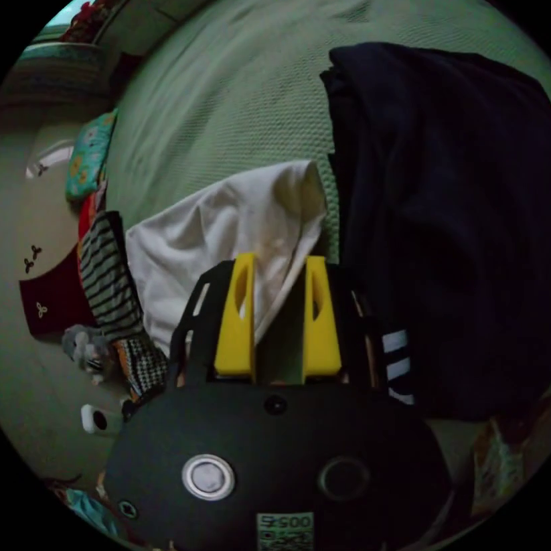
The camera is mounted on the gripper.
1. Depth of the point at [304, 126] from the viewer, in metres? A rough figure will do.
0.19
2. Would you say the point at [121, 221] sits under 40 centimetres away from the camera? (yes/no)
No.
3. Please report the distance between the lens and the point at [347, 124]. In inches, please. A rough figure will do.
5
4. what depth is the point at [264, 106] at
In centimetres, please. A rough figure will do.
22
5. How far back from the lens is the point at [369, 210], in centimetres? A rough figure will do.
12
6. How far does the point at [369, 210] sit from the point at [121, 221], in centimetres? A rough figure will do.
84
